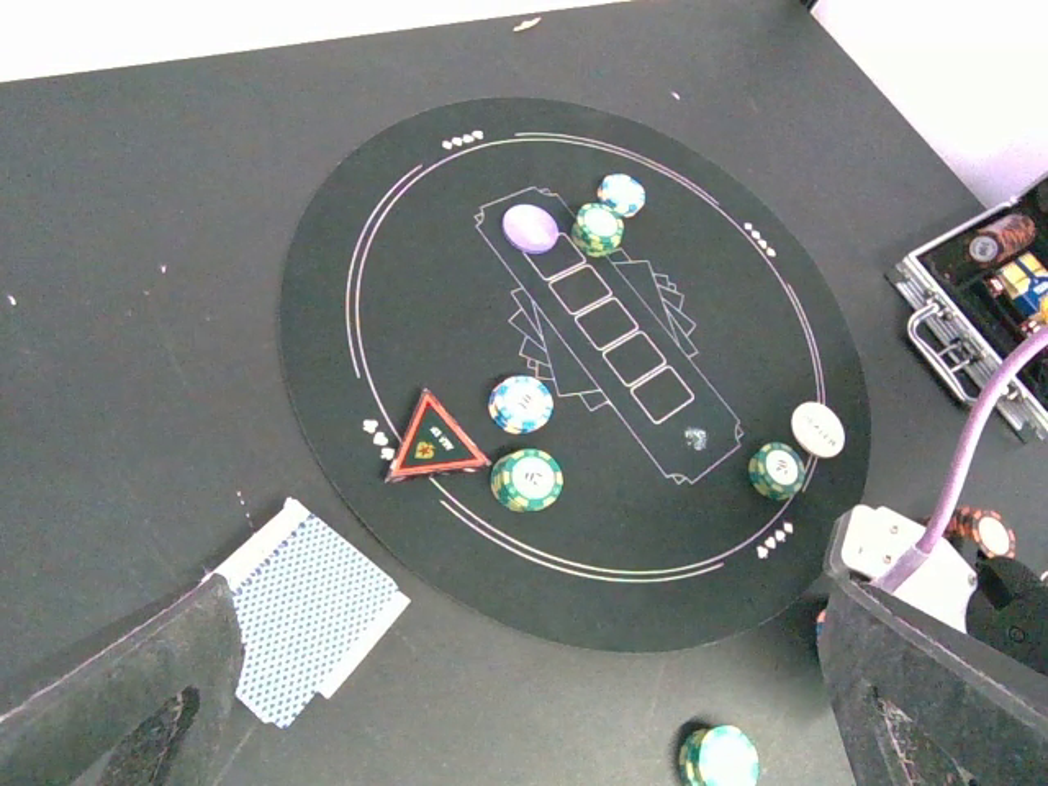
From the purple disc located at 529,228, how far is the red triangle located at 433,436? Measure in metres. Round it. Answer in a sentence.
distance from the purple disc located at 529,228 to the red triangle located at 433,436 is roughly 0.20 metres

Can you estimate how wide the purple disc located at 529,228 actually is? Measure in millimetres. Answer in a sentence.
Edge to edge, the purple disc located at 529,228 spans 48 millimetres.

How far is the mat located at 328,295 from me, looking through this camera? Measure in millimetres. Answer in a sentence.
The mat located at 328,295 sits 451 millimetres from the camera.

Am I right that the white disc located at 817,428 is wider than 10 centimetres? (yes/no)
No

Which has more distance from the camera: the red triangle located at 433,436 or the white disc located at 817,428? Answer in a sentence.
Looking at the white disc located at 817,428 and the red triangle located at 433,436, the one further back is the white disc.

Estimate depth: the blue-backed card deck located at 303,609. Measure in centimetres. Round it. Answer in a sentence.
Relative to the camera, the blue-backed card deck located at 303,609 sits at a depth of 33 centimetres.

